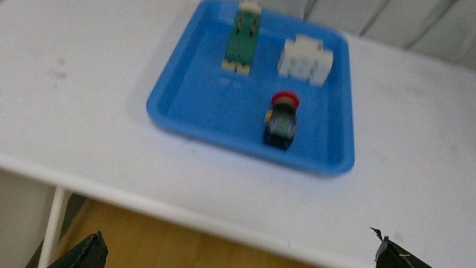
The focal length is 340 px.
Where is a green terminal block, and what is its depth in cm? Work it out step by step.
Location: (238, 56)
Edge pixels: (231, 33), (256, 40)
Apparent span = √((256 - 231)² + (40 - 33)²) = 26 px
True span ≈ 4.1 cm
Depth = focal length · true span / apparent span = 340 · 4.1 / 26 = 53.6 cm
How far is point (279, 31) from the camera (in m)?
0.588
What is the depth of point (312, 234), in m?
0.371
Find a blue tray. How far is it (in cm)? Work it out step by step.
Location: (211, 104)
Edge pixels: (171, 56), (351, 110)
Apparent span = √((351 - 171)² + (110 - 56)²) = 188 px
True span ≈ 25.9 cm
Depth = focal length · true span / apparent span = 340 · 25.9 / 188 = 46.8 cm
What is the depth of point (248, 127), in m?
0.449
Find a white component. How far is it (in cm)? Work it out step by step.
Location: (304, 60)
Edge pixels: (282, 52), (331, 66)
Apparent span = √((331 - 282)² + (66 - 52)²) = 51 px
True span ≈ 7.7 cm
Depth = focal length · true span / apparent span = 340 · 7.7 / 51 = 51.3 cm
